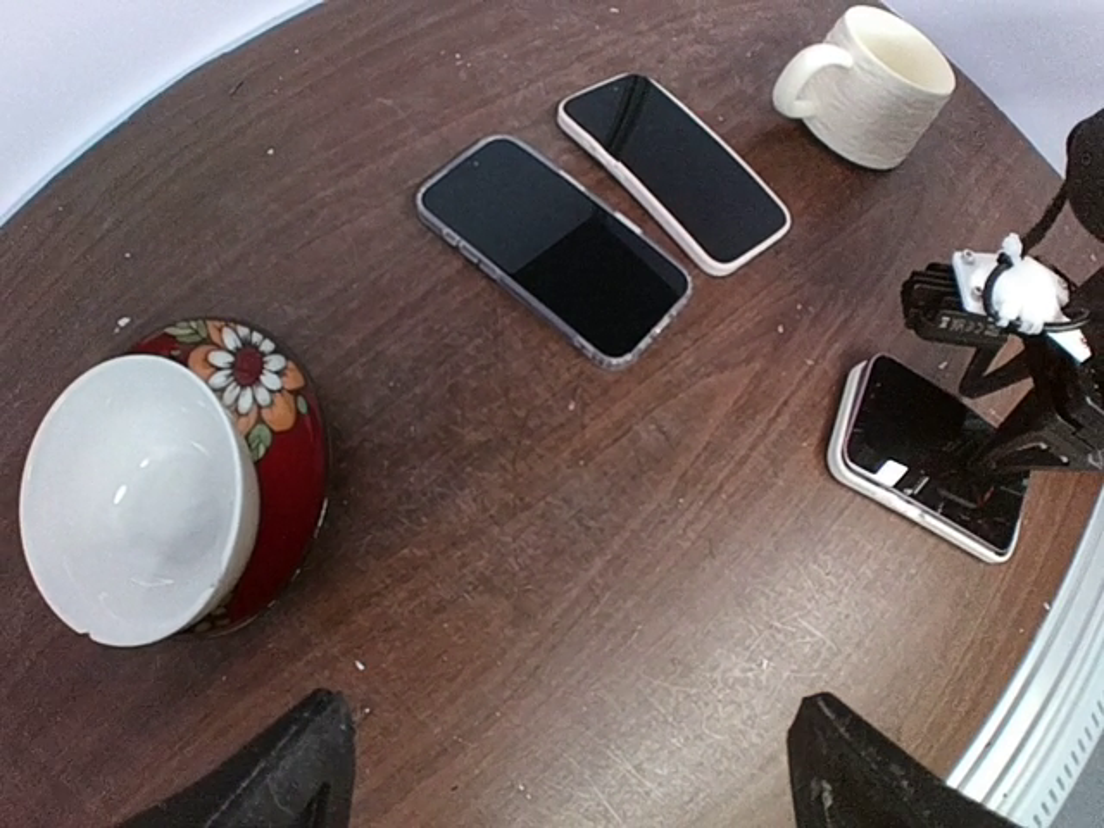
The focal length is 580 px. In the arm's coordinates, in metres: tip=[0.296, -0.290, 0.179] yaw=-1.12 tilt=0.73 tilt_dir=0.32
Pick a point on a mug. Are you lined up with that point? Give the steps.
Mug: pixel (868, 90)
Going straight down, the gripper lands at: (531, 655)
Gap right in the picture ≈ 0.205 m
Gap up in the picture ≈ 0.324 m
Picture right, in the arm's axes = (cos(yaw), sin(yaw)) = (cos(-1.12), sin(-1.12)) = (0.436, -0.900)
Picture up, in the arm's axes = (-sin(yaw), cos(yaw)) = (0.900, 0.436)
Move = gap right × picture right + gap up × picture up = 0.205 × (0.436, -0.900) + 0.324 × (0.900, 0.436) = (0.381, -0.043) m
Goal = tip + move = (0.296, -0.290) + (0.381, -0.043) = (0.677, -0.333) m
Distance to move = √(0.381² + (-0.043)²) = 0.383 m
Lined up (within 0.02 m)? 0.383 ≥ 0.02, so no
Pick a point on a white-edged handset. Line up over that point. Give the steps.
White-edged handset: pixel (702, 194)
Going straight down, the gripper lands at: (531, 655)
Gap right in the picture ≈ 0.093 m
Gap up in the picture ≈ 0.250 m
Picture right, in the arm's axes = (cos(yaw), sin(yaw)) = (cos(-1.12), sin(-1.12)) = (0.436, -0.900)
Picture up, in the arm's axes = (-sin(yaw), cos(yaw)) = (0.900, 0.436)
Move = gap right × picture right + gap up × picture up = 0.093 × (0.436, -0.900) + 0.250 × (0.900, 0.436) = (0.266, 0.025) m
Goal = tip + move = (0.296, -0.290) + (0.266, 0.025) = (0.562, -0.265) m
Distance to move = √(0.266² + 0.025²) = 0.267 m
Lined up to begin with (within 0.02 m)? 0.267 ≥ 0.02, so no
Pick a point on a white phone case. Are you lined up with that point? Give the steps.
White phone case: pixel (718, 268)
Going straight down, the gripper lands at: (531, 655)
Gap right in the picture ≈ 0.098 m
Gap up in the picture ≈ 0.200 m
Picture right, in the arm's axes = (cos(yaw), sin(yaw)) = (cos(-1.12), sin(-1.12)) = (0.436, -0.900)
Picture up, in the arm's axes = (-sin(yaw), cos(yaw)) = (0.900, 0.436)
Move = gap right × picture right + gap up × picture up = 0.098 × (0.436, -0.900) + 0.200 × (0.900, 0.436) = (0.223, -0.001) m
Goal = tip + move = (0.296, -0.290) + (0.223, -0.001) = (0.519, -0.291) m
Distance to move = √(0.223² + (-0.001)²) = 0.223 m
Lined up (within 0.02 m)? 0.223 ≥ 0.02, so no
